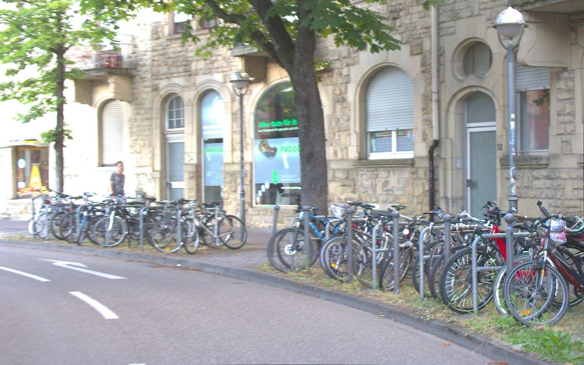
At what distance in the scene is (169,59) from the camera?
2945cm

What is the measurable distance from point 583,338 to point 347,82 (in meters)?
15.1

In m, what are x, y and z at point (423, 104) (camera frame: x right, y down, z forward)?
(2.78, -1.53, 21.67)

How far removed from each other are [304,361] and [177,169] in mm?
21119

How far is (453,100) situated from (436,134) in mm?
867

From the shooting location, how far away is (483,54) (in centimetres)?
2056

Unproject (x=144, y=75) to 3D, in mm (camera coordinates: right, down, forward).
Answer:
(-4245, -2973, 30289)

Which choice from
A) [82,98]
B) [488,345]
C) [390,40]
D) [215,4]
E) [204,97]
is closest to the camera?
[488,345]

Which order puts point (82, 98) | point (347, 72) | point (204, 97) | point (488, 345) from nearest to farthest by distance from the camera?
point (488, 345), point (347, 72), point (204, 97), point (82, 98)

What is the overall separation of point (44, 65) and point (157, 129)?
148 inches

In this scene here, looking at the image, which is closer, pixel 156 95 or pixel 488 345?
pixel 488 345

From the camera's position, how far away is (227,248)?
20839 mm

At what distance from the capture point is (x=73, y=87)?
97.3ft

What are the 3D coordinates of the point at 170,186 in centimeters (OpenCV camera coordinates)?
(-340, 23, 2968)

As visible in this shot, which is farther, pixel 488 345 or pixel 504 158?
pixel 504 158

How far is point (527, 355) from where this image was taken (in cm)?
867

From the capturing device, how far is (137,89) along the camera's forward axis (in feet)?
99.5

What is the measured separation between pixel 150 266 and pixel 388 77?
7.13 m

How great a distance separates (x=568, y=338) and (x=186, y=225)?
37.9 feet

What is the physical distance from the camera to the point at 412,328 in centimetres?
1116

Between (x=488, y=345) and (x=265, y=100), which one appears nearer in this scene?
(x=488, y=345)

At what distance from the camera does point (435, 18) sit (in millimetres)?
21234

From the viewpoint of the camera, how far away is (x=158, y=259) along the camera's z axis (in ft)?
65.9
